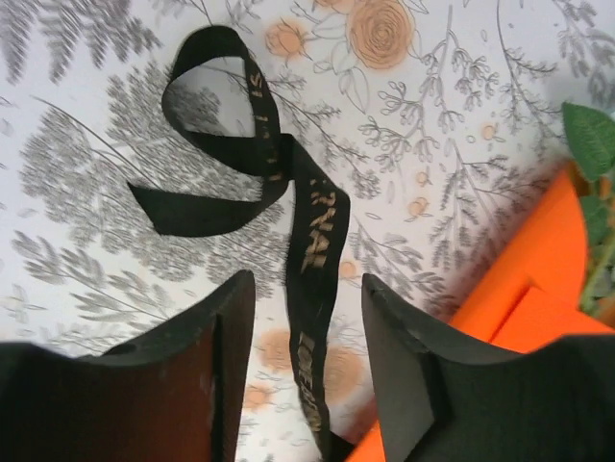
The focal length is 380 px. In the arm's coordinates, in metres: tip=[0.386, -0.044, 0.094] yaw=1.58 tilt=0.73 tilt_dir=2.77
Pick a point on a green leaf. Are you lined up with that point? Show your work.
Green leaf: pixel (591, 135)
Going straight down, the gripper lands at: (265, 236)
Error right in the image ≈ 0.193 m
Error up in the image ≈ 0.060 m
Image right, in the arm's axes = (cos(yaw), sin(yaw)) = (cos(1.58), sin(1.58)) = (-0.009, 1.000)
Image up, in the arm's axes = (-sin(yaw), cos(yaw)) = (-1.000, -0.009)
Move = error right * image right + error up * image up = 0.193 * (-0.009, 1.000) + 0.060 * (-1.000, -0.009) = (-0.062, 0.192) m
Goal = tip + move = (0.386, -0.044) + (-0.062, 0.192) = (0.324, 0.148) m
Distance to move = sqrt((-0.062)^2 + 0.192^2) = 0.202 m
Lined up (within 0.02 m)? 0.202 >= 0.02, so no
